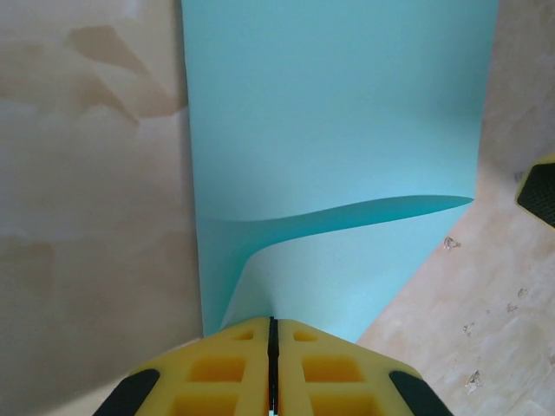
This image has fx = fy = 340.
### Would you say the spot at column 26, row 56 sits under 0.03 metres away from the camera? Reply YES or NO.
NO

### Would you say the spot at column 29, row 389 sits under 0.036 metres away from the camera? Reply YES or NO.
NO

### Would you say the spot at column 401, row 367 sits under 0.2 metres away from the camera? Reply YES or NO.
YES

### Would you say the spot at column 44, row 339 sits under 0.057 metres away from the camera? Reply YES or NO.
NO

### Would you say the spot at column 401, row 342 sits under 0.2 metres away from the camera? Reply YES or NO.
YES

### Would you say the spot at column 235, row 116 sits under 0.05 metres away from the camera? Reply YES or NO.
NO

